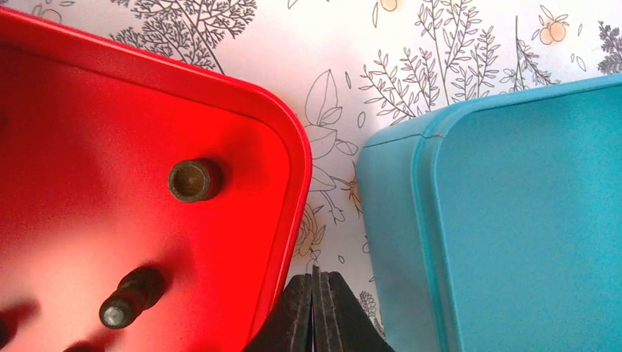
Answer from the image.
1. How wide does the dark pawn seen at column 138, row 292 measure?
1.3cm
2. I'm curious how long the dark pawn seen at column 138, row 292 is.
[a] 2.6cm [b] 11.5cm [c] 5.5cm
a
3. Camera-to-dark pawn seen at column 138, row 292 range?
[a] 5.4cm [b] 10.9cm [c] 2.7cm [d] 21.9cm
b
